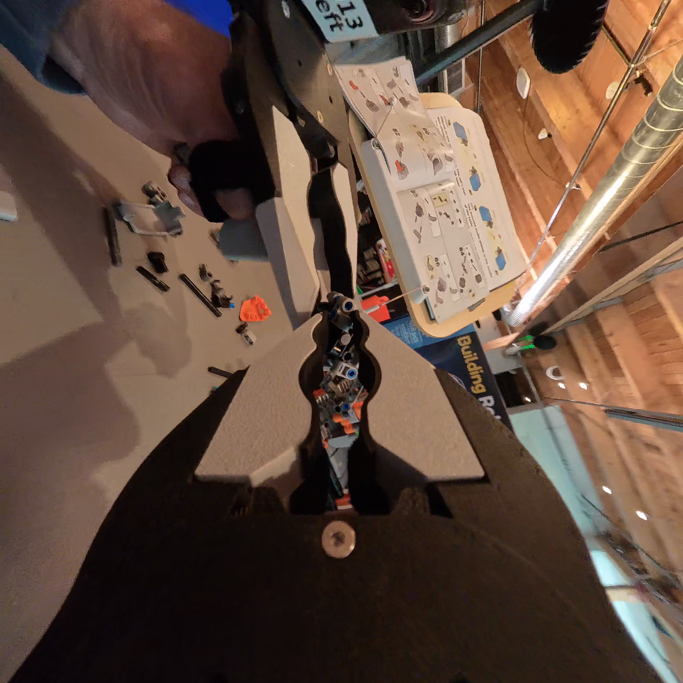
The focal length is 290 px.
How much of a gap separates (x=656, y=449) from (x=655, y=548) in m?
1.853

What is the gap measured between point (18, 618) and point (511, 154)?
19.495ft

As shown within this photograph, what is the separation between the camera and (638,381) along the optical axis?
3.575m

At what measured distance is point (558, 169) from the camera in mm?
3933

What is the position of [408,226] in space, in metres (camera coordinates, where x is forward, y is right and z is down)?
(0.372, 0.087, -0.150)

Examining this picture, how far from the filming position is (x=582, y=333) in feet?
15.942

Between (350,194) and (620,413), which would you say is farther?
(620,413)

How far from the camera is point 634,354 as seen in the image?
3609 millimetres

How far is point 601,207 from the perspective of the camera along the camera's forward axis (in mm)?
2217

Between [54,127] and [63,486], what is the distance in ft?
0.715

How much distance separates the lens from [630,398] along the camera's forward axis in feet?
13.049

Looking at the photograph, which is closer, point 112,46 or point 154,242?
point 112,46

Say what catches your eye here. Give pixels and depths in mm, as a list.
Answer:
- stand (380, 171): 356 mm

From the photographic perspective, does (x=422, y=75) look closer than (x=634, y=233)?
Yes

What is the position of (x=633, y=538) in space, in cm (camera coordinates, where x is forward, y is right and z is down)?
(465.4, 474.1, 319.2)

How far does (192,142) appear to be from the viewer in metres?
0.146

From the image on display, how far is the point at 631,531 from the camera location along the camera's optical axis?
182.76 inches

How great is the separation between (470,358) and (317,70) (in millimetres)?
393
